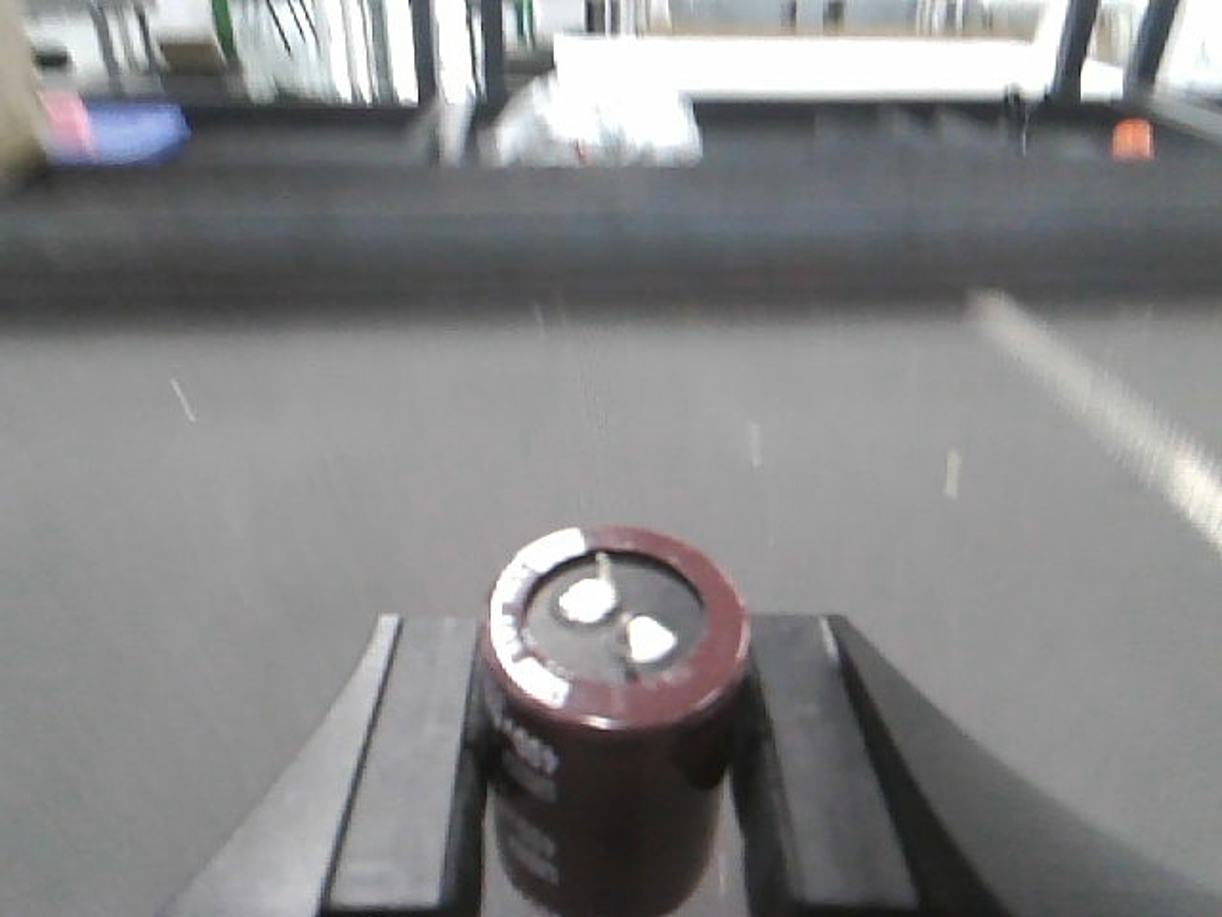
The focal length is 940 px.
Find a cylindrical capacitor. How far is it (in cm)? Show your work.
Position in the image: (613, 648)
Edges: (489, 722), (732, 722)
Span in pixels = 732 − 489 = 243 px
Actual span ≈ 2.5 cm
Depth = focal length × actual span / span in pixels = 940 × 2.5 / 243 = 9.7 cm
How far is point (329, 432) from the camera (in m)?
0.500
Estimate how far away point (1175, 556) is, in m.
0.420
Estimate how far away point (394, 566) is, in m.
0.404
